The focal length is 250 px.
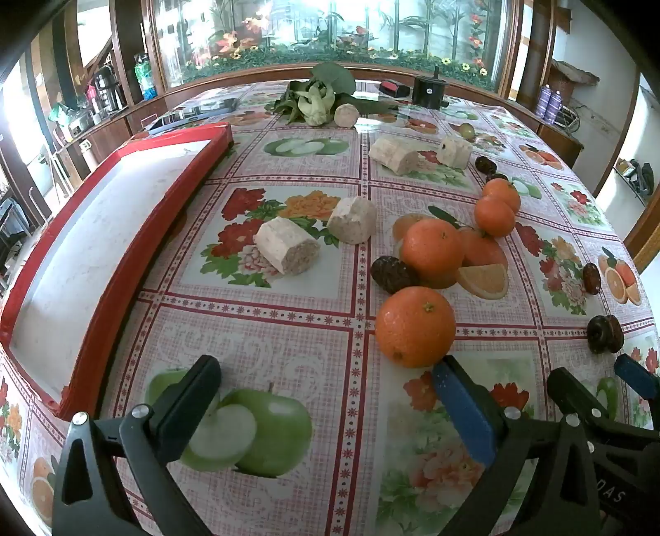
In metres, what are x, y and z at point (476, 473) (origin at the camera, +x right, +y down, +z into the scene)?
(0.071, 0.089, 0.078)

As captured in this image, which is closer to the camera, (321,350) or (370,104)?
(321,350)

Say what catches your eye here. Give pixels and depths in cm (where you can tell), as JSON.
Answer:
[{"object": "dark date", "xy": [392, 274], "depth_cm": 12.6}, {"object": "red-rimmed tray", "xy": [103, 231]}]

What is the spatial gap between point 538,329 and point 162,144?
0.42 m

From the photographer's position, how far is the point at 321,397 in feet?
0.34

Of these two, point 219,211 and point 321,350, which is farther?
point 219,211

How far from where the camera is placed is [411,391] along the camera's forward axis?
10.5cm

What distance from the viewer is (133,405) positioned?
3.72 inches

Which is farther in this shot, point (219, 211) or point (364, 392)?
point (219, 211)

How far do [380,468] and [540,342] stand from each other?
123mm

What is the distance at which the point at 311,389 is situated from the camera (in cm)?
10.7

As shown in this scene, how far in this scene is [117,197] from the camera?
201 mm

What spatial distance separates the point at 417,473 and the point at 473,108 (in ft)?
2.00

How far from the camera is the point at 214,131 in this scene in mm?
224

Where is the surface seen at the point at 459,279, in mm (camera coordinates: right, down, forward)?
(82, -3, 141)

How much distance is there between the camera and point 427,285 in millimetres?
138

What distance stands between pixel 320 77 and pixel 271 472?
0.44m

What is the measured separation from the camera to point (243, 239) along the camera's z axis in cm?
15.8
